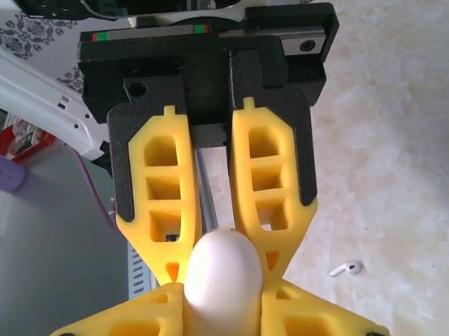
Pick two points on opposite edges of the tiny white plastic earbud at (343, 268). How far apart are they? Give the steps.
Actual span ≈ 3.0 cm
Endpoints: (332, 270), (360, 267)
Span in pixels = √((360 - 332)² + (270 - 267)²) = 28 px
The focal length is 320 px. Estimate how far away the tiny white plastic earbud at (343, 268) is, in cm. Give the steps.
Depth = focal length · actual span / span in pixels = 320 · 3.0 / 28 = 34.3 cm
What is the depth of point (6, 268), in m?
0.63
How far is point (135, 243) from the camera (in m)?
0.10
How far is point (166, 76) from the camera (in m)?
0.11
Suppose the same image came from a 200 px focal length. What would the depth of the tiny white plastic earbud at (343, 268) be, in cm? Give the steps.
Depth = focal length · actual span / span in pixels = 200 · 3.0 / 28 = 21.4 cm
